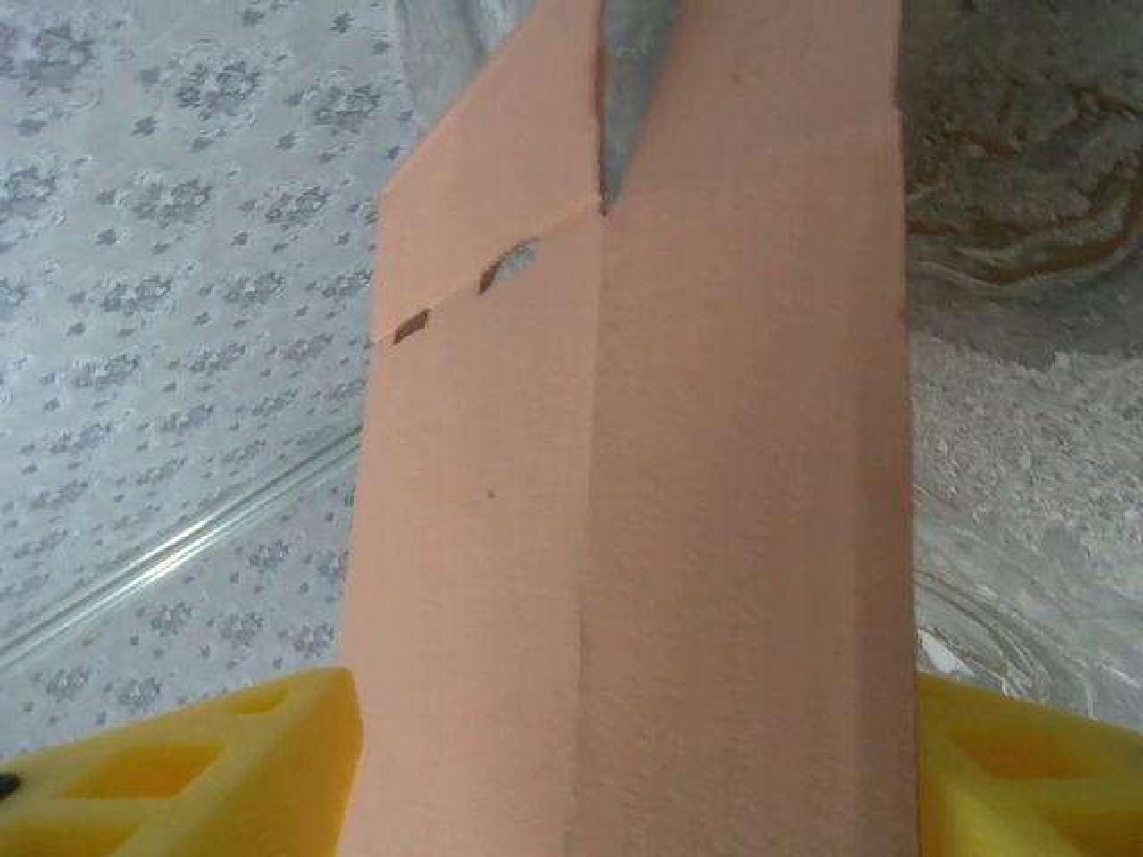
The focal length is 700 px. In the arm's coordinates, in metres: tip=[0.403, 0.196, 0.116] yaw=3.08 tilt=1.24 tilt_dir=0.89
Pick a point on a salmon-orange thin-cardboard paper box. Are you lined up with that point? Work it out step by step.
Salmon-orange thin-cardboard paper box: at (629, 597)
Where the gripper would land if it went straight down: (1134, 328)
Error right in the picture ≈ -0.008 m
Error up in the picture ≈ 0.012 m, ignoring height (the point only appears below the landing spot because of the viewpoint)
Picture right, in the arm's axes = (cos(yaw), sin(yaw)) = (cos(3.08), sin(3.08)) = (-0.998, 0.062)
Picture up, in the arm's axes = (-sin(yaw), cos(yaw)) = (-0.062, -0.998)
Move = error right × picture right + error up × picture up = -0.008 × (-0.998, 0.062) + 0.012 × (-0.062, -0.998) = (0.007, -0.012) m
New position = tip + move = (0.403, 0.196) + (0.007, -0.012) = (0.410, 0.184) m
Length of the move = √(0.007² + (-0.012)²) = 0.014 m
Lined up (within 0.02 m)? 0.014 < 0.02, so yes
